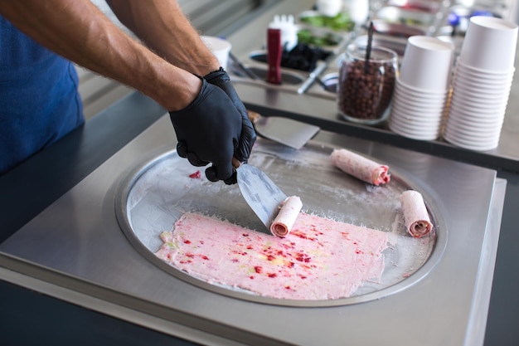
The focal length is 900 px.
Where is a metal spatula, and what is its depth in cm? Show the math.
Position in the image: (259, 192)
Edges: (234, 158), (274, 217)
Apparent size = √((274 − 234)² + (217 − 158)²) = 71 px
Actual size ≈ 10.2 cm
Distance = focal length × actual size ÷ apparent size = 900 × 10.2 ÷ 71 = 129.3 cm
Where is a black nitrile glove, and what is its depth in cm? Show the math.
Position in the image: (210, 133)
Edges: (202, 80), (218, 179)
Apparent size = √((218 − 202)² + (179 − 80)²) = 100 px
Actual size ≈ 13.5 cm
Distance = focal length × actual size ÷ apparent size = 900 × 13.5 ÷ 100 = 121.5 cm
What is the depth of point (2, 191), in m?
1.27
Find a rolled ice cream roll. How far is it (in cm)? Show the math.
Position in the image: (361, 167)
Edges: (331, 154), (390, 179)
Apparent size = √((390 − 331)² + (179 − 154)²) = 64 px
Actual size ≈ 9.6 cm
Distance = focal length × actual size ÷ apparent size = 900 × 9.6 ÷ 64 = 135.0 cm
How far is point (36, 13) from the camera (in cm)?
107.0
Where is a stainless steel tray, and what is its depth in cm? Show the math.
Position in the image: (295, 177)
Edges: (121, 192), (444, 231)
Apparent size = √((444 − 121)² + (231 − 192)²) = 325 px
Actual size ≈ 47.1 cm
Distance = focal length × actual size ÷ apparent size = 900 × 47.1 ÷ 325 = 130.4 cm
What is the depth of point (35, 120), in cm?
137.1
